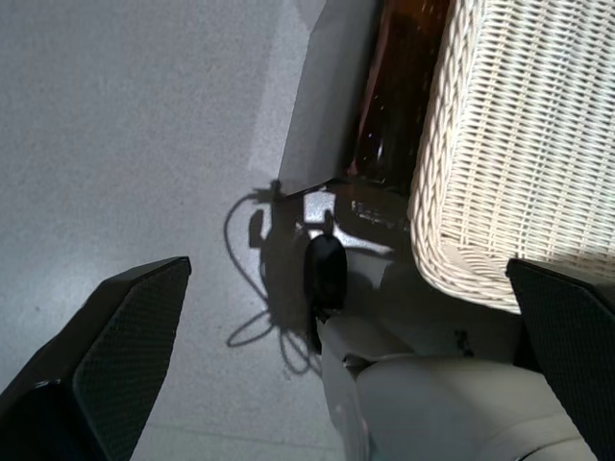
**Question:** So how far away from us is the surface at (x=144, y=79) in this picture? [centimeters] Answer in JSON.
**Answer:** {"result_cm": 61.7}

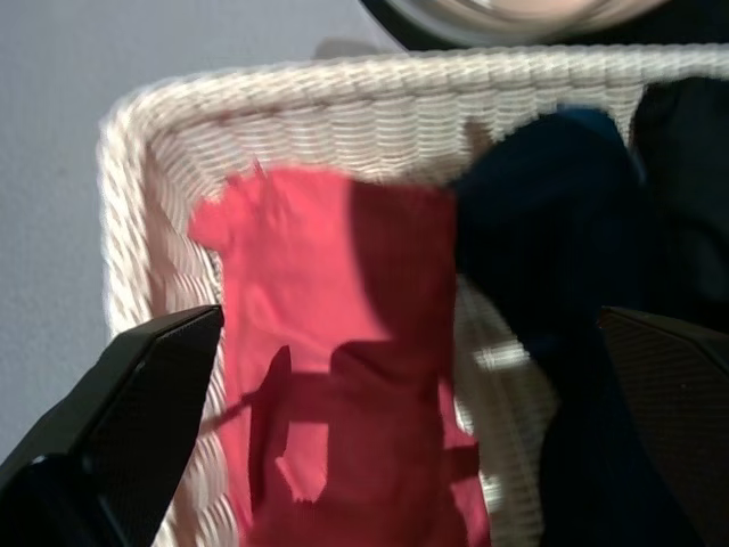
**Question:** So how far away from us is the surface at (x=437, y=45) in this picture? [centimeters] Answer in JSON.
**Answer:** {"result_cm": 33.2}

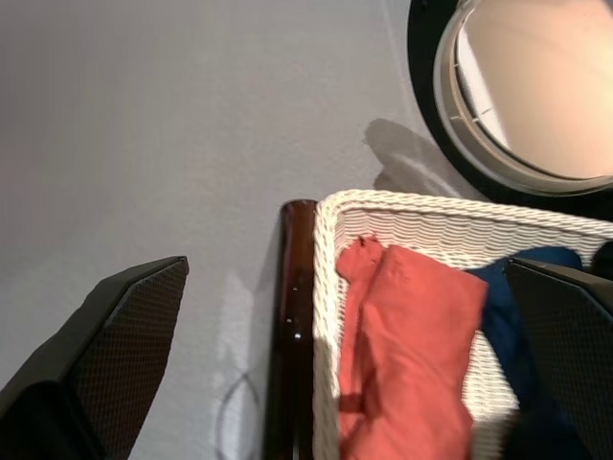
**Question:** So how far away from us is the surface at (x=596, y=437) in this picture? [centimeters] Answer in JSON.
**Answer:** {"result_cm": 7.7}

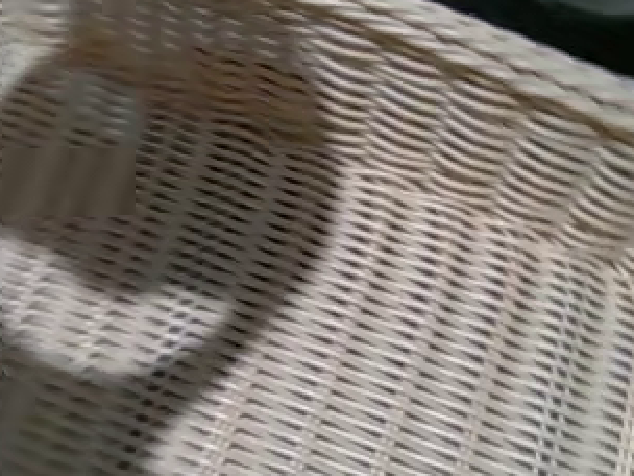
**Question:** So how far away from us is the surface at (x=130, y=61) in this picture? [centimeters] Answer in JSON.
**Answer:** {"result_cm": 26.6}

